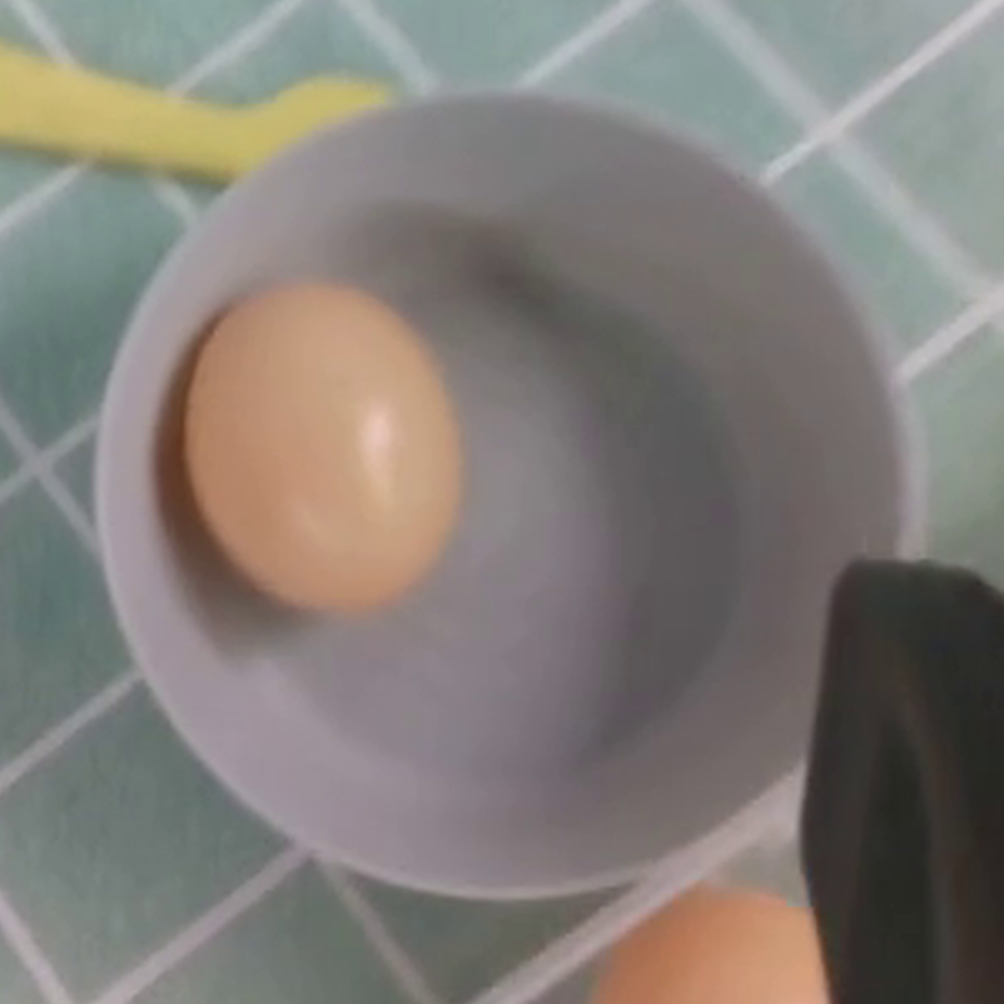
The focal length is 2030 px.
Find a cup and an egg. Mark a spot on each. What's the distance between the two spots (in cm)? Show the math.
Cup: pixel (727, 463), depth ≈ 34.8 cm
Egg: pixel (319, 443), depth ≈ 33.1 cm
Offset across the image ≈ 7.0 cm
Depth offset = 34.8 - 33.1 = 1.7 cm
Total distance = √(offset across the image² + depth offset²) = √(7.0² + 1.7²) = 7.2 cm
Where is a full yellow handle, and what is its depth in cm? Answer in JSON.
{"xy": [31, 98], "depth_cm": 39.6}
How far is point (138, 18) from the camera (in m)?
0.404
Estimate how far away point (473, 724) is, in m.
0.345
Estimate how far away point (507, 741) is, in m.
0.343
